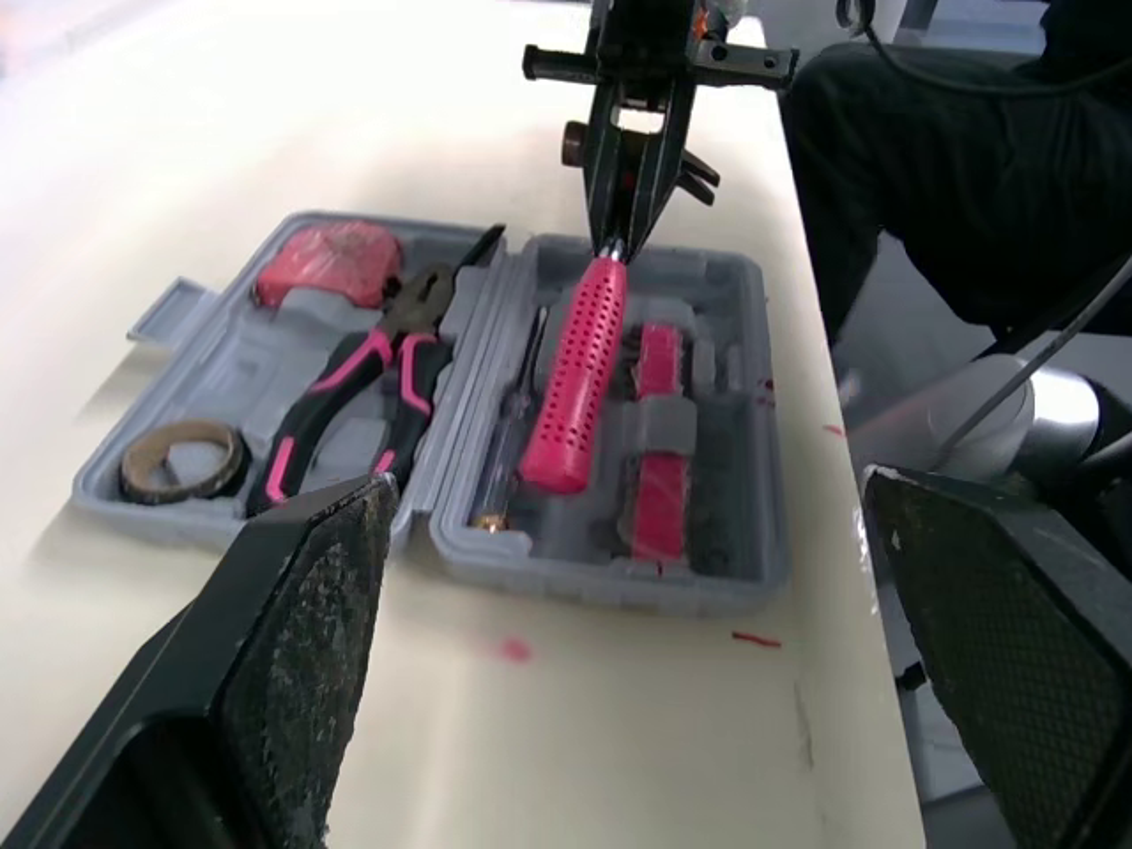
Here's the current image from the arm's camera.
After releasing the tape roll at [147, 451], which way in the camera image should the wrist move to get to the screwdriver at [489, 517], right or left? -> right
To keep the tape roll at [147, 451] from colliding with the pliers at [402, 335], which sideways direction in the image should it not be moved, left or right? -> right
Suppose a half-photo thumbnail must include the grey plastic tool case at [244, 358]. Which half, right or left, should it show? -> left
